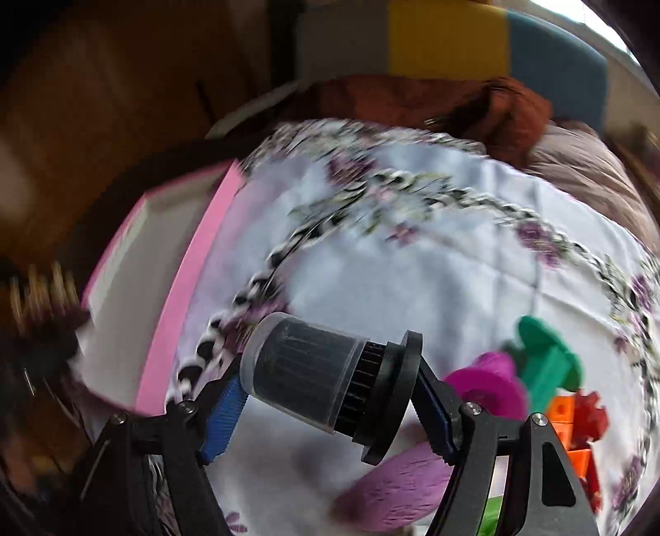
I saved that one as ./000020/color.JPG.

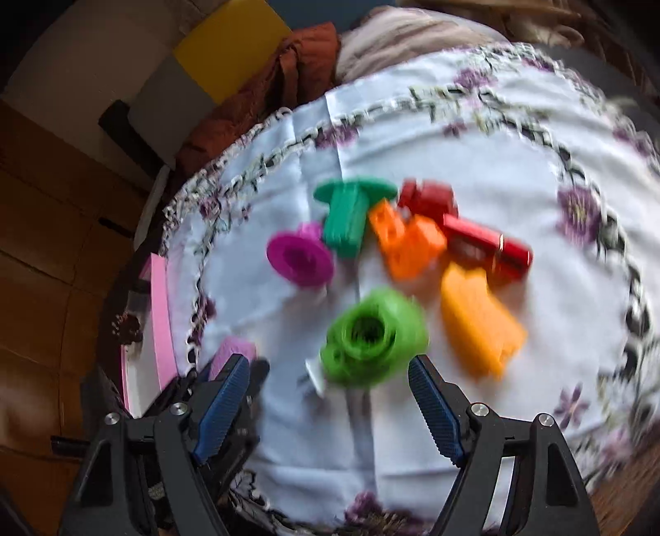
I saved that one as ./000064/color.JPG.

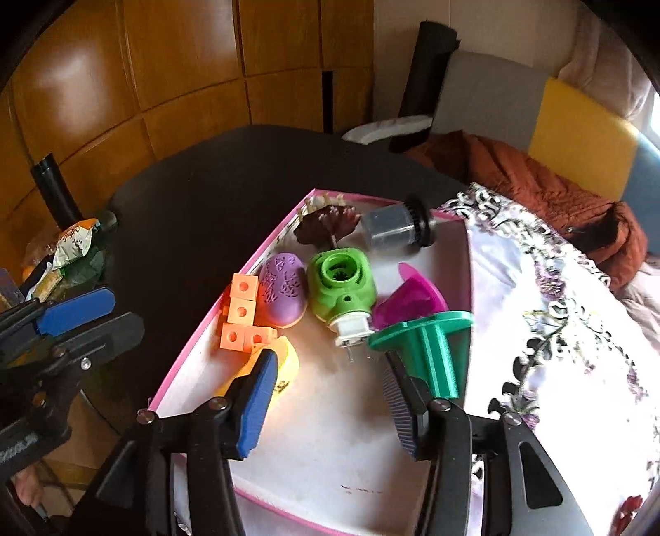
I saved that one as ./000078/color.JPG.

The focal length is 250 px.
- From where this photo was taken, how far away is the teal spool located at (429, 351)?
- ~14.4 centimetres
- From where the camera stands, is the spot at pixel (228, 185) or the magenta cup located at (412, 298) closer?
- the magenta cup located at (412, 298)
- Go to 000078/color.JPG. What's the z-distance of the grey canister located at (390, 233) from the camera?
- ~22.5 centimetres
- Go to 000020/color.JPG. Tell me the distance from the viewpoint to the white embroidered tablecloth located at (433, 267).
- ~19.0 centimetres
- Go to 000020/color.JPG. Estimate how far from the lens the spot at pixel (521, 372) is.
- ~13.3 centimetres
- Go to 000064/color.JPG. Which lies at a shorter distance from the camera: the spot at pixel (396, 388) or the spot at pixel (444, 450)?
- the spot at pixel (444, 450)
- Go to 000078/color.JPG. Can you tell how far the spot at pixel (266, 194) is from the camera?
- ~34.2 centimetres
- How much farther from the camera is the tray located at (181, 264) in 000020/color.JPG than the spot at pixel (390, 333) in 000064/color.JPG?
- 5.9 centimetres
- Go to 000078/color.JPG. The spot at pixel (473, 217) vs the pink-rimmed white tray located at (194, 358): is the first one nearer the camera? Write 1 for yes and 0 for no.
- 0
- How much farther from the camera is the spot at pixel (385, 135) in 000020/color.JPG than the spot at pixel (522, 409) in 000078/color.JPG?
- 16.8 centimetres
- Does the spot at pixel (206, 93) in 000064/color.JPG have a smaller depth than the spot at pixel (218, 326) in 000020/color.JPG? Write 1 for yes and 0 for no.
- 0
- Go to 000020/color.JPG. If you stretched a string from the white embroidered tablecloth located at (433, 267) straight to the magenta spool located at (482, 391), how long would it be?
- ~10.8 centimetres
